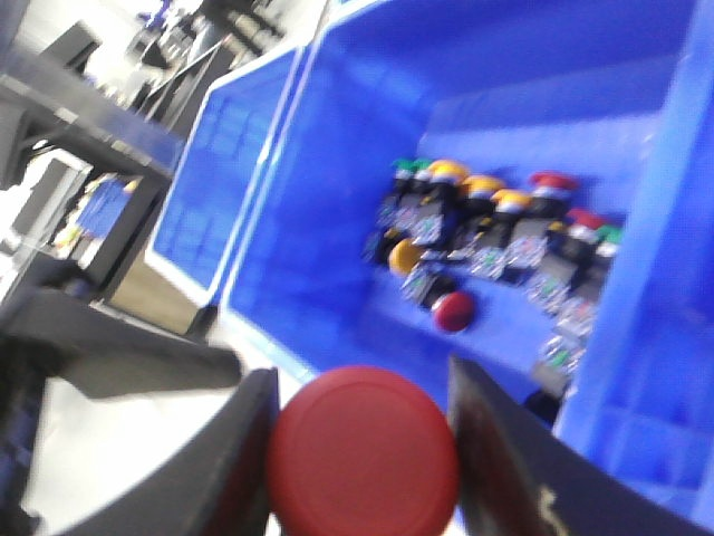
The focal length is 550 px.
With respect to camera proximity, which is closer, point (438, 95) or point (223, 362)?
point (223, 362)

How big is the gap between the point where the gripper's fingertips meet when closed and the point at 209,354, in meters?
0.084

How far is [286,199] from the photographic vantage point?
1.890ft

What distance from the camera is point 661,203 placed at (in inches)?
8.35

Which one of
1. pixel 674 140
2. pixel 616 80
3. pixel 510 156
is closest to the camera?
pixel 674 140

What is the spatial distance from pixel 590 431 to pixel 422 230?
314 millimetres

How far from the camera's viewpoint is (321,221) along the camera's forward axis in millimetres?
599

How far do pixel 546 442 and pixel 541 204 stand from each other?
14.96 inches

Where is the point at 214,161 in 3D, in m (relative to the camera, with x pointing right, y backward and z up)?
(-0.244, -0.968, 0.165)

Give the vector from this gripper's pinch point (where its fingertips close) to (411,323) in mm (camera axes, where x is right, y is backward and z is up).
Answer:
(55, -439, -37)

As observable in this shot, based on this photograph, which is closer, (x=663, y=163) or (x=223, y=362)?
(x=223, y=362)

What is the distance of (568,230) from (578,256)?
26 millimetres

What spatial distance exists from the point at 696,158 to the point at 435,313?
11.52 inches

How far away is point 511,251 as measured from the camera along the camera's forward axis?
0.446 metres

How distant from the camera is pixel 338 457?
9.4 centimetres

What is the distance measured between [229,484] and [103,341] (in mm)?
126

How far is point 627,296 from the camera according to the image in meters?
0.209

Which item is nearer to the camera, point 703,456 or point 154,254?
point 703,456

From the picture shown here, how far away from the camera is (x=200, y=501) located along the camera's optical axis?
69 millimetres

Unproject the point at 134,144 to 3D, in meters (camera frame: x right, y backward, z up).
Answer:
(-0.378, -0.953, 0.191)

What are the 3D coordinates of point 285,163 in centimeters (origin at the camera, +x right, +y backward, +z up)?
(-7.1, -57.1, 9.5)

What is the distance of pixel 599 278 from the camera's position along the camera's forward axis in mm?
370

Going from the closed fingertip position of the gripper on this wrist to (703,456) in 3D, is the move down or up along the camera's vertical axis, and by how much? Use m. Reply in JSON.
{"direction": "down", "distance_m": 0.057}

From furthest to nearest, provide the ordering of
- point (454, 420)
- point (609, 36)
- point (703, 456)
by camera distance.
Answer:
point (609, 36) > point (703, 456) > point (454, 420)

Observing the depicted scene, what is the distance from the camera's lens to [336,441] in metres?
0.095

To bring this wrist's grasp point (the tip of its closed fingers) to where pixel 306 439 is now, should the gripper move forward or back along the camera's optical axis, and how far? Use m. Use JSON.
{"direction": "back", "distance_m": 0.023}
